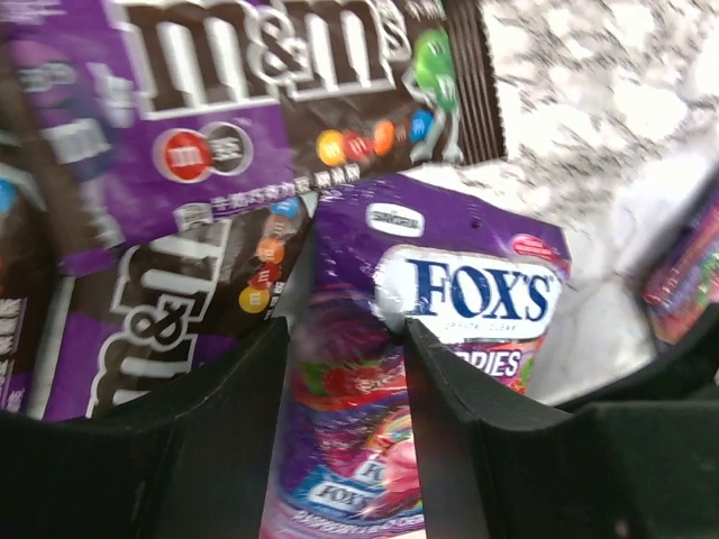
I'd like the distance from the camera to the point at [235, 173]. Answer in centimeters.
11.0 centimeters.
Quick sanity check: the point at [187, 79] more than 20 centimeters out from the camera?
No.
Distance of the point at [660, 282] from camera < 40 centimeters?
Yes.
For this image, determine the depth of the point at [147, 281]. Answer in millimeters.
112 millimeters.
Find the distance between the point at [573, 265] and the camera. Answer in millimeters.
241 millimeters.
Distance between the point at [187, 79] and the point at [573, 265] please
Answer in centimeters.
21.5 centimeters.
